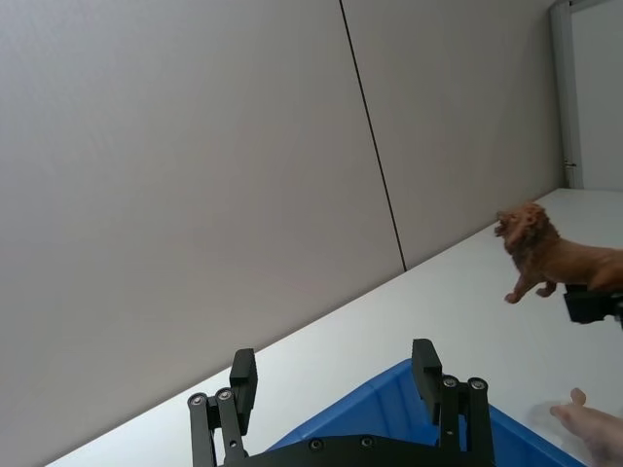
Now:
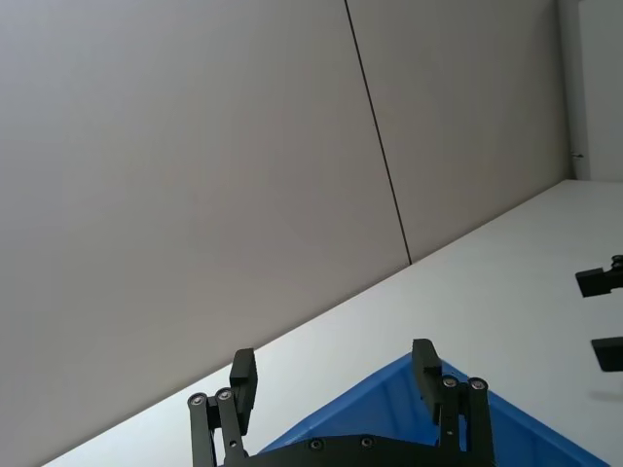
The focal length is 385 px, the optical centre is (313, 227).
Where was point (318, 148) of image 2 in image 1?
[314, 154]
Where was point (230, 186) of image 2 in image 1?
[225, 191]
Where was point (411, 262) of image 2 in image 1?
[406, 268]
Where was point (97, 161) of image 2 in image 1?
[92, 165]
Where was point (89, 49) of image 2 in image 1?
[85, 53]
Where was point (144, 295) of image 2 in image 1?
[137, 300]
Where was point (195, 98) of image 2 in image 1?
[191, 103]
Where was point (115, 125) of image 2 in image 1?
[110, 129]
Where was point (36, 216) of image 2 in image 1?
[28, 220]
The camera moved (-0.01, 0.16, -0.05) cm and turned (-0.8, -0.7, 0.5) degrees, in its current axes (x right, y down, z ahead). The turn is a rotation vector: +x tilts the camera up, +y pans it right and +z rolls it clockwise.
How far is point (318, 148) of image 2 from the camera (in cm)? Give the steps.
Same point in image 1: (314, 154)
Lens distortion: small
Without the rotation = (314, 154) rotated by (0.8, 0.7, -0.5) degrees = (318, 148)
Parallax in x = 318 - 318 = 0 px, too small to triangulate
Estimated depth ≈ 55.5 cm
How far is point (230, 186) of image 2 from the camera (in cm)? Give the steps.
Same point in image 1: (225, 191)
Lens distortion: small
Without the rotation = (225, 191) rotated by (0.8, 0.7, -0.5) degrees = (229, 186)
Parallax in x = 229 - 230 = -1 px, too small to triangulate
Estimated depth ≈ 51.1 cm
